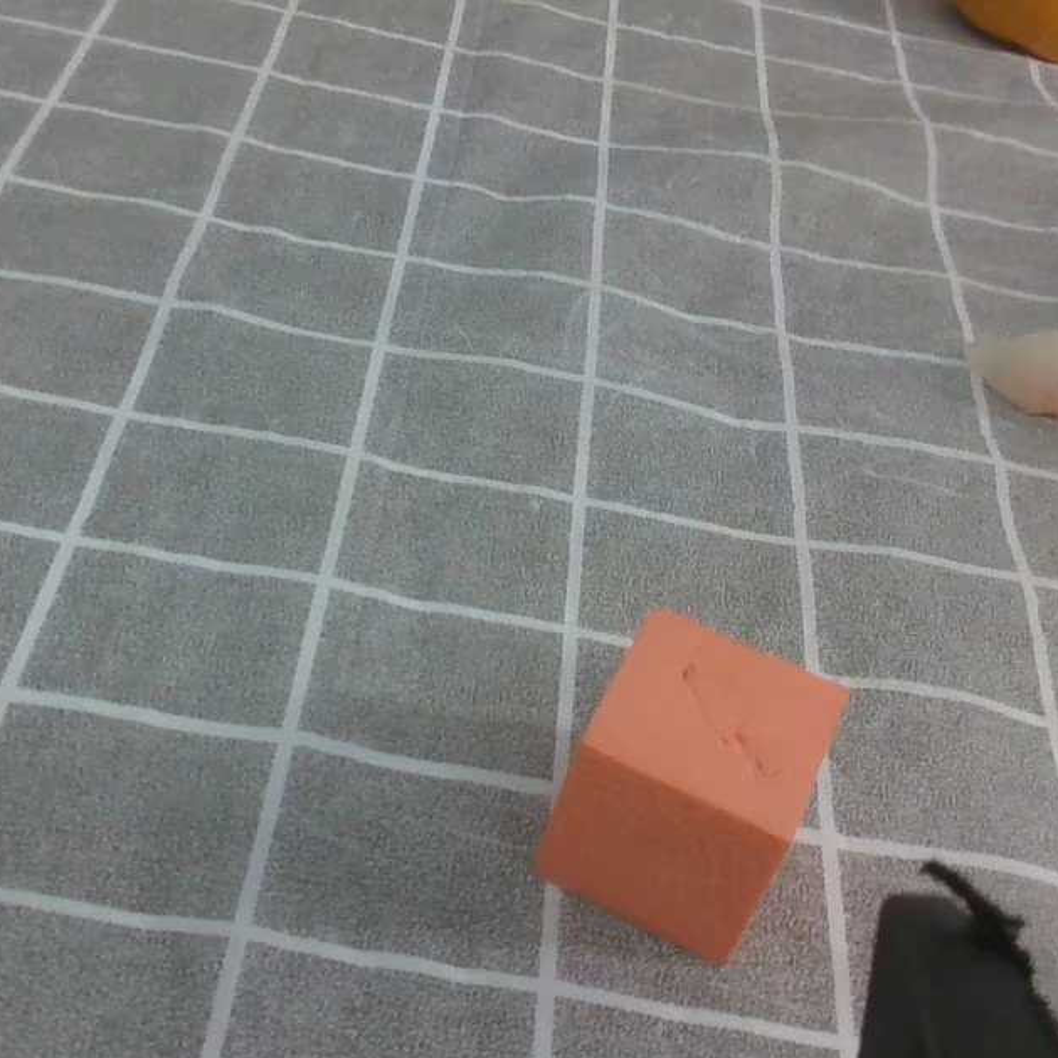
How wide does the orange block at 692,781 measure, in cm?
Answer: About 3.4cm across.
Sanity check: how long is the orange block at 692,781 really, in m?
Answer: Somewhere around 0.047m.
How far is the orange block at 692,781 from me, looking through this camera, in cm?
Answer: Approximately 22.3cm.
